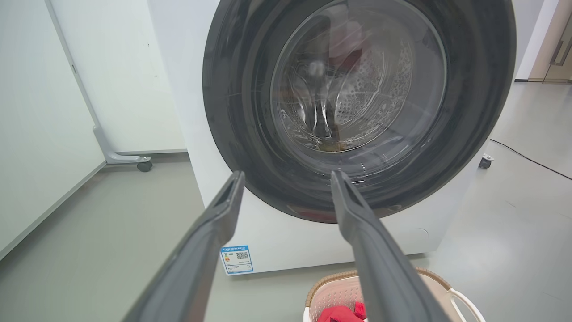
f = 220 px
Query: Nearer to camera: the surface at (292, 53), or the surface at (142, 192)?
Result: The surface at (292, 53)
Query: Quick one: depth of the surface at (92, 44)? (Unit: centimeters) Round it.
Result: 83 centimetres
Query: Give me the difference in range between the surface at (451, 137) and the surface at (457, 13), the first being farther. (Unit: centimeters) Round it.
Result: 11 centimetres
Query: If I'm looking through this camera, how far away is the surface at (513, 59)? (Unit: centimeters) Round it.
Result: 32 centimetres
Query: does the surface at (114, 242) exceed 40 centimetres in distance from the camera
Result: Yes
